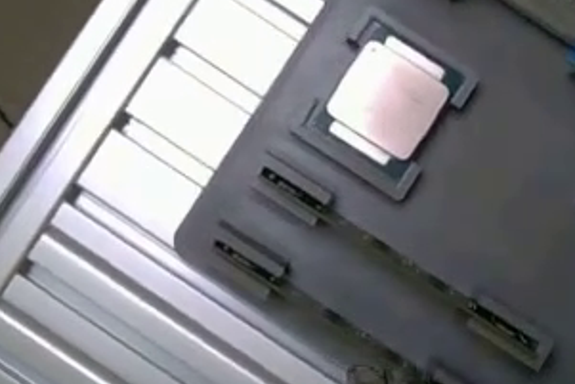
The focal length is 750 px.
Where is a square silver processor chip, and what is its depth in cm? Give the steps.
Position in the image: (390, 96)
Edge pixels: (356, 148), (418, 55)
Apparent size = sqrt((418 - 356)^2 + (148 - 55)^2) = 112 px
Physical size: about 4.8 cm
Distance = focal length * physical size / apparent size = 750 * 4.8 / 112 = 32.1 cm
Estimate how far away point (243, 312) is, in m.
0.34
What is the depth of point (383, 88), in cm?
32.0
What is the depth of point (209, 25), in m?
0.34
